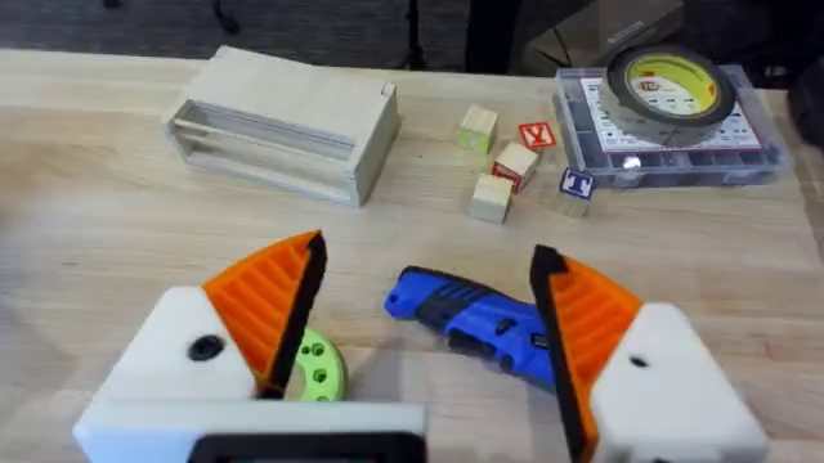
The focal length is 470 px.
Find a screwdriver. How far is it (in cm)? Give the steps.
Location: (470, 322)
Edges: (465, 353), (494, 289)
Apparent span = √((494 - 465)² + (353 - 289)²) = 70 px
Real span ≈ 5.1 cm
Distance = focal length · real span / apparent span = 470 · 5.1 / 70 = 34.2 cm
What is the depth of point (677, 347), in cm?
12.1
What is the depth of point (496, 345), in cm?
33.0
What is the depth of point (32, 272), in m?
0.394
